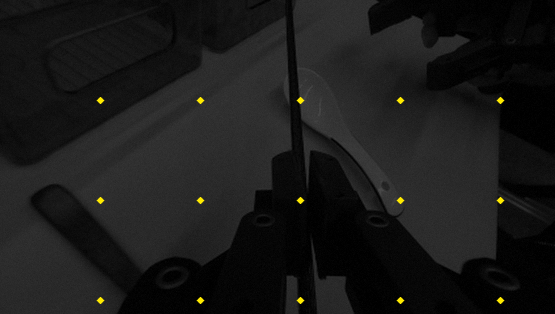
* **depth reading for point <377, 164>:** 21.9 centimeters
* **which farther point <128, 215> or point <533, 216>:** point <533, 216>
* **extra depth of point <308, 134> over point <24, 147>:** 7.2 centimeters
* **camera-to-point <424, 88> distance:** 30.4 centimeters
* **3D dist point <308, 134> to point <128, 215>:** 13.5 centimeters
